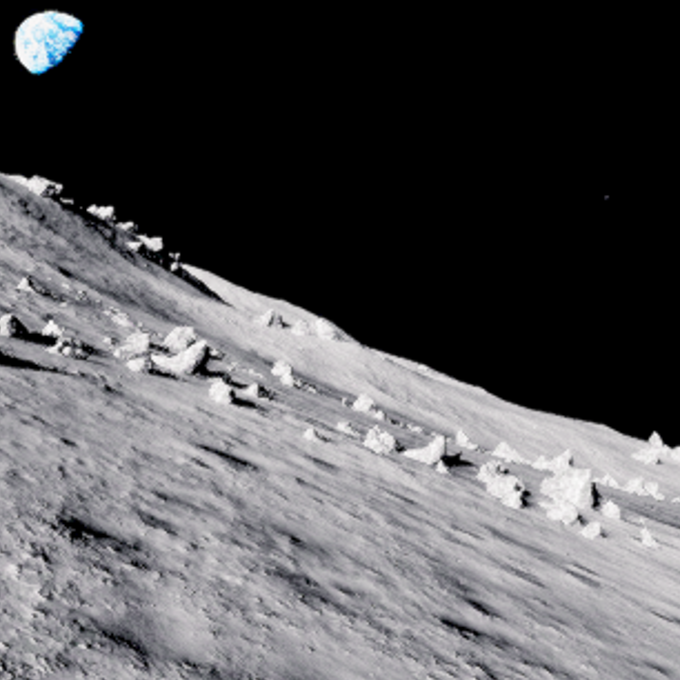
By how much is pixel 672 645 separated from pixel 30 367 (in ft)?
44.6

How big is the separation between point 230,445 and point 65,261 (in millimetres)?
66011

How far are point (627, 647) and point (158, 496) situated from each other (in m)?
6.42

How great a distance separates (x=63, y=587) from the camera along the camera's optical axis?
6.09 m

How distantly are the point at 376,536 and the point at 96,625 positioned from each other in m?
5.85

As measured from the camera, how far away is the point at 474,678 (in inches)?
261

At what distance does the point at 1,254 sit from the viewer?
184ft

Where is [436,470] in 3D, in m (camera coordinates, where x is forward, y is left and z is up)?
(19.91, -2.85, -3.71)

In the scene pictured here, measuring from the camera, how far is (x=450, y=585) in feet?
31.0

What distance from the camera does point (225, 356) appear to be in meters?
45.2

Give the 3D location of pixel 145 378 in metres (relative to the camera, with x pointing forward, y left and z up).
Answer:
(21.23, 5.30, -1.14)

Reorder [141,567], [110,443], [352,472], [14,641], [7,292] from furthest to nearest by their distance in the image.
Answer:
[7,292] → [352,472] → [110,443] → [141,567] → [14,641]

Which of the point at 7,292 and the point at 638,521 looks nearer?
the point at 638,521

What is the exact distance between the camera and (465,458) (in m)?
25.7

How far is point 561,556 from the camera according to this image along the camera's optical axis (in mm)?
13279

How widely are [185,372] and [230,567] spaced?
19369 millimetres

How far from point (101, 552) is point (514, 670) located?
424cm

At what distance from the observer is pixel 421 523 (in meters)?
12.7

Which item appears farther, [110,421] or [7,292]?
[7,292]

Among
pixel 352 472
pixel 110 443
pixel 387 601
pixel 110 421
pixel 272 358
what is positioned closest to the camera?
pixel 387 601

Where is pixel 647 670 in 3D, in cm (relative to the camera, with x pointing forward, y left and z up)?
(830, -381, -409)

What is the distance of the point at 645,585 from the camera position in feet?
42.1

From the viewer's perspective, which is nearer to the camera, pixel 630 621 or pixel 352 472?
pixel 630 621
